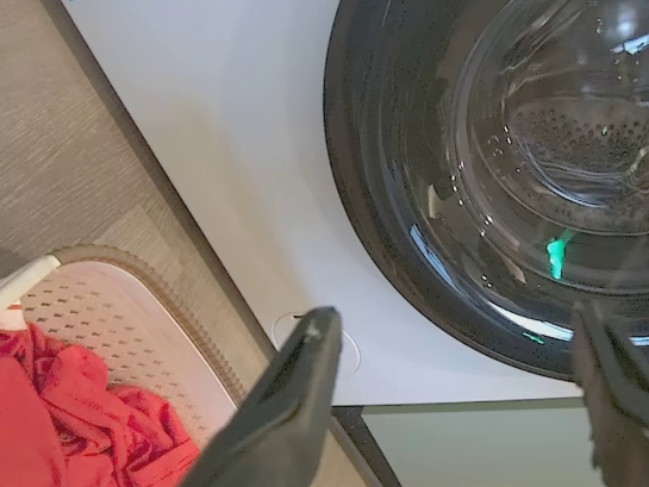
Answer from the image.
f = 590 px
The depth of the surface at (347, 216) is 53.1 cm.
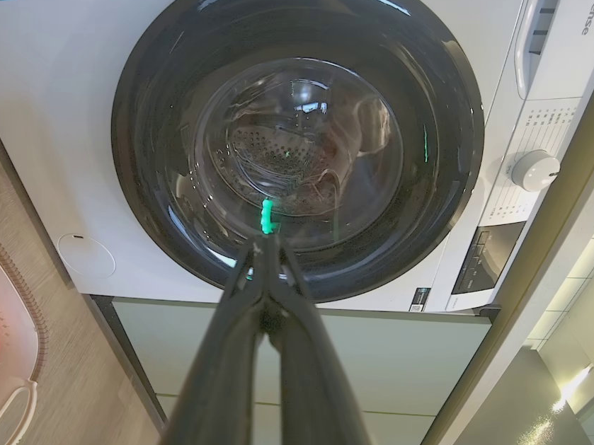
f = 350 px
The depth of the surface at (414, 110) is 41.1 cm.
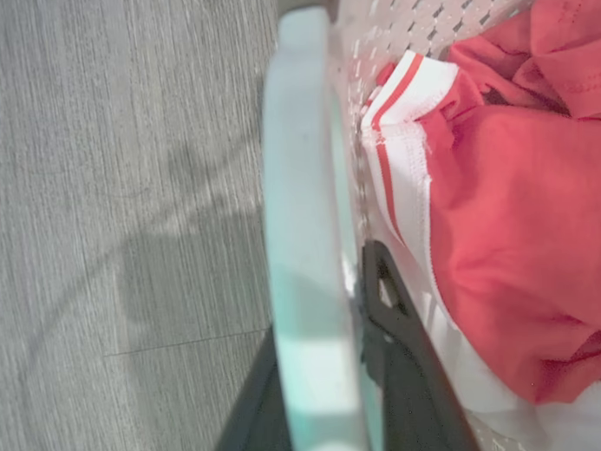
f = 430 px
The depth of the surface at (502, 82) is 15.7 cm.
